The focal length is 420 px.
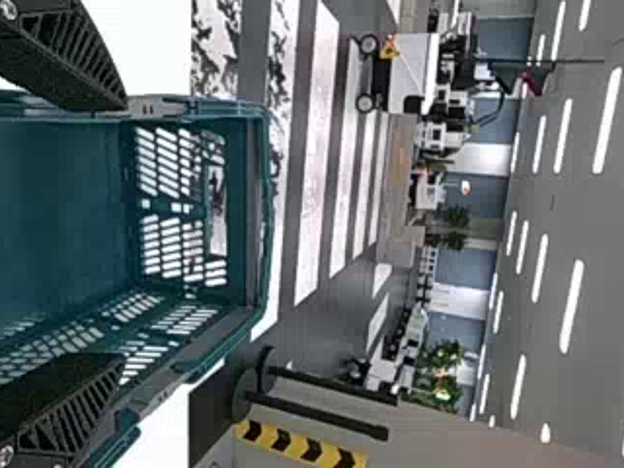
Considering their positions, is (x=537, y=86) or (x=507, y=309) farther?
(x=507, y=309)

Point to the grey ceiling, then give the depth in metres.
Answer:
(619,242), 4.503 metres

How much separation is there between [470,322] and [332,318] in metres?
11.40

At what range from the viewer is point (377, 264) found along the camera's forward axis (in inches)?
271.34

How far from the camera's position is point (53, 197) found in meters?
0.34

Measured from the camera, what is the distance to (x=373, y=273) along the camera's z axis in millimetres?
6645

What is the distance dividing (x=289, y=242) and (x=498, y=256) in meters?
12.09

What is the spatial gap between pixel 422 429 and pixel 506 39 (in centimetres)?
1282.6

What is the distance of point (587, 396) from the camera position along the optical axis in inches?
185.50

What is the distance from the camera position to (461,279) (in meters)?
14.59

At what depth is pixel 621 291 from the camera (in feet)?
14.10

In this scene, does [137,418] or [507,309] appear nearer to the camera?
[137,418]

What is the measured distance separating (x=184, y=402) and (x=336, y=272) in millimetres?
3825

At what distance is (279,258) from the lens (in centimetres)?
286.4

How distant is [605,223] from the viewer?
4995 mm

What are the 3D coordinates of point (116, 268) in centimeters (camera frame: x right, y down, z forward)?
(-20.3, 3.5, 42.5)

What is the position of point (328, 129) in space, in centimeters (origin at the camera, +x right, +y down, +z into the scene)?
(13.0, -86.4, 350.9)
